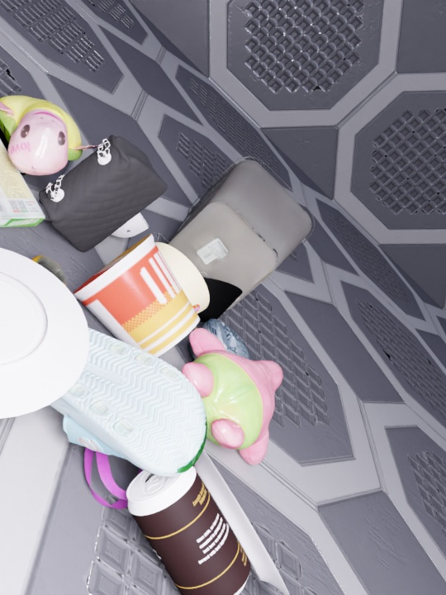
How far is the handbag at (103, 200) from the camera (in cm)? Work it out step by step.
Endpoints: (52, 227), (145, 155)
Real span ≈ 15.8 cm
Apparent span = √((145 - 52)² + (227 - 155)²) = 118 px
Focal length ≈ 760 px
Distance = focal length · real span / apparent span = 760 · 15.8 / 118 = 101.8 cm
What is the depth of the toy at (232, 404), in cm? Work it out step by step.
Endpoints: (196, 328), (258, 463)
Real span ≈ 19.3 cm
Apparent span = √((258 - 196)² + (463 - 328)²) = 149 px
Distance = focal length · real span / apparent span = 760 · 19.3 / 149 = 98.4 cm
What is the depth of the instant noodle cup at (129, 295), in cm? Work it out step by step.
Endpoints: (110, 262), (173, 347)
Real span ≈ 13.3 cm
Apparent span = √((173 - 110)² + (347 - 262)²) = 106 px
Distance = focal length · real span / apparent span = 760 · 13.3 / 106 = 95.4 cm
